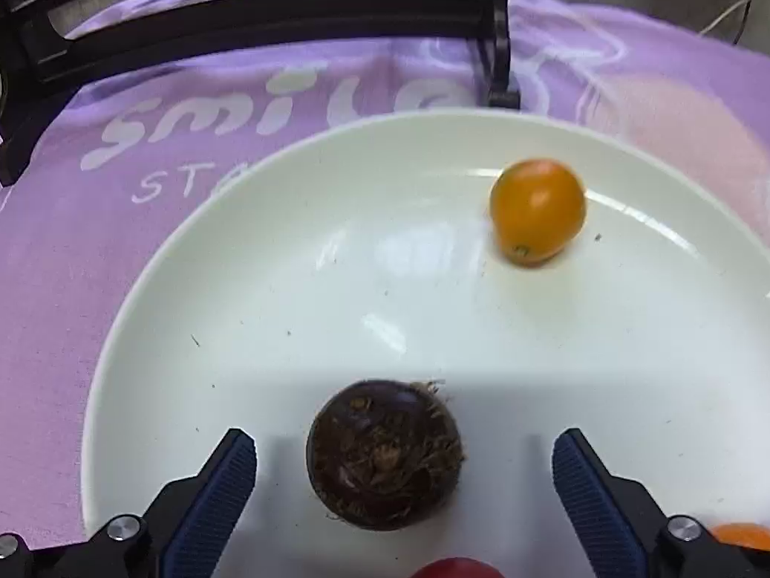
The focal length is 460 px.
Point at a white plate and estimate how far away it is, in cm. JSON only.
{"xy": [172, 290], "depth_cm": 14.2}
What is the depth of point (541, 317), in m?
0.163
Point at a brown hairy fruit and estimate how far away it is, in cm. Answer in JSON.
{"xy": [383, 453], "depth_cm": 11.2}
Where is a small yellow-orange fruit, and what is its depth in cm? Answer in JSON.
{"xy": [538, 212], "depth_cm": 15.3}
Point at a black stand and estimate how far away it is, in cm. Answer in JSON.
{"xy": [255, 23], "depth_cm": 23.3}
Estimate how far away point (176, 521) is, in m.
0.074
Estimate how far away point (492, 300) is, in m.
0.166
